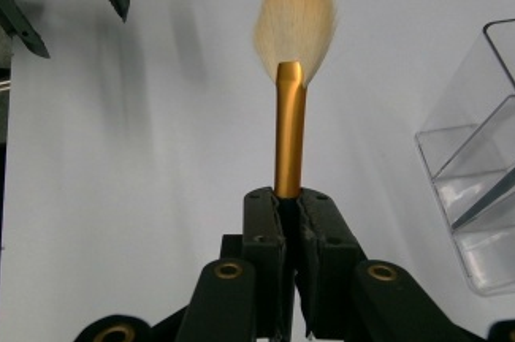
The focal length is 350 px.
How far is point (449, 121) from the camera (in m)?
0.222
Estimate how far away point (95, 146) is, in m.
0.291
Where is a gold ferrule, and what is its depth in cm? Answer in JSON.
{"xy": [290, 91], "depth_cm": 8.9}
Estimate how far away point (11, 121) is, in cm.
30.8
